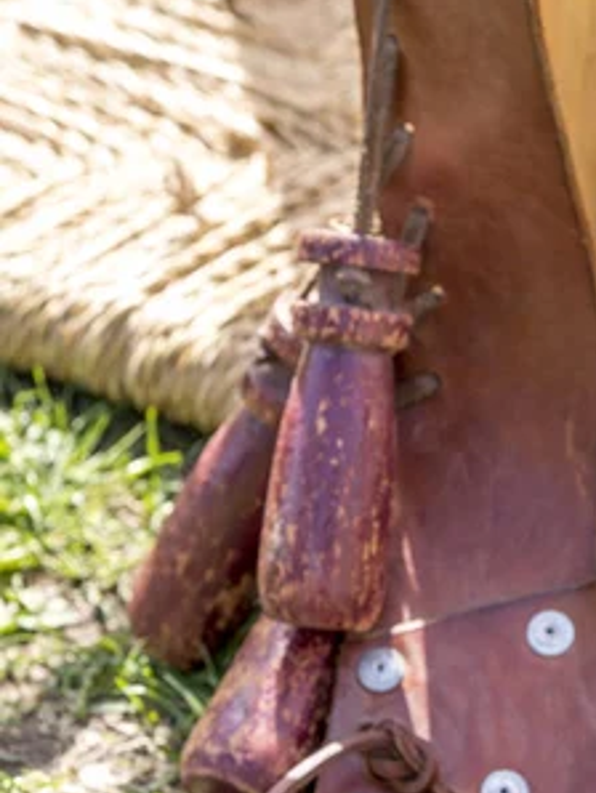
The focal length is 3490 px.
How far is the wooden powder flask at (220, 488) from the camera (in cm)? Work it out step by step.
Opposite edges: (295, 302), (132, 630)
Physical span ≈ 10.7 cm
Span in pixels = √((295 - 132)² + (630 - 302)²) = 366 px
Depth = focal length × physical span / span in pixels = 3490 × 10.7 / 366 = 102.0 cm
